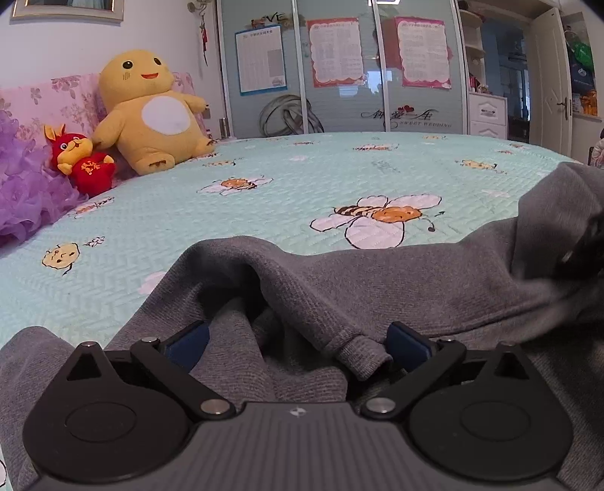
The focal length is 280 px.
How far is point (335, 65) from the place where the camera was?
6.169ft

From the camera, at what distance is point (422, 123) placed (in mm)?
1940

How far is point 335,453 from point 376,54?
2468 millimetres

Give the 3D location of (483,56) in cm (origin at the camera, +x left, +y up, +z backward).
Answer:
(-182.3, 197.6, -174.3)

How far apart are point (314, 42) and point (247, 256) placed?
2426mm

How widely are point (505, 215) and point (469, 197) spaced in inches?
3.08

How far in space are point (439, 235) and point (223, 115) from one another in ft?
7.911

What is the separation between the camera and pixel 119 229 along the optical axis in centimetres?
39.1

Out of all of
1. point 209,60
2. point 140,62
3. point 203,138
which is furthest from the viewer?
point 209,60

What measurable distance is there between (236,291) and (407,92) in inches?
92.34

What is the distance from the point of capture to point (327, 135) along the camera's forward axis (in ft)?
4.023

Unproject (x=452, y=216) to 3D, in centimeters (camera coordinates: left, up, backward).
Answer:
(-18.9, 5.0, -30.3)

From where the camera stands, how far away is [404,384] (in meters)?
0.070

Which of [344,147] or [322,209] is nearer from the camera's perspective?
[322,209]

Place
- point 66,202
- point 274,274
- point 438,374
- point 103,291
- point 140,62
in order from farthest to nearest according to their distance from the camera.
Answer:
point 140,62, point 66,202, point 103,291, point 274,274, point 438,374

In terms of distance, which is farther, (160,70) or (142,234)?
(160,70)

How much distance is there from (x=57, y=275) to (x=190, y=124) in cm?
97.2

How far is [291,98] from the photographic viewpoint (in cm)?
208.3

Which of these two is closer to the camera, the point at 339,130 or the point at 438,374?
the point at 438,374

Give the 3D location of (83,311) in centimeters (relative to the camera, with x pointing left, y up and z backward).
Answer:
(20.1, -5.0, -20.4)

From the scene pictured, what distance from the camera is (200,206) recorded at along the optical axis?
43.0 cm

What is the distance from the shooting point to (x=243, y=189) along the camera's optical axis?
498 millimetres

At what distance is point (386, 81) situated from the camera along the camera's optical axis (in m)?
1.842
